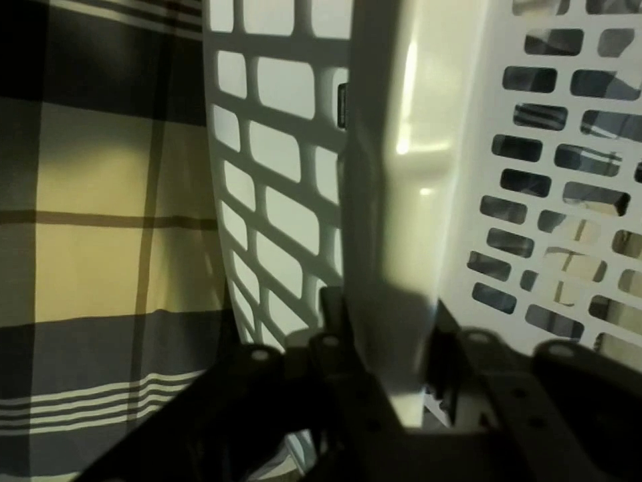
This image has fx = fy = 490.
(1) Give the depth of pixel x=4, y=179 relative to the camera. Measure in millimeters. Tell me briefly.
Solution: About 314 millimeters.
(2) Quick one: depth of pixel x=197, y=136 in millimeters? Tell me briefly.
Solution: The camera is 373 millimeters from pixel x=197, y=136.
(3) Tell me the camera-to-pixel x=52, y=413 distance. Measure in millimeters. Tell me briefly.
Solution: The depth is 384 millimeters.
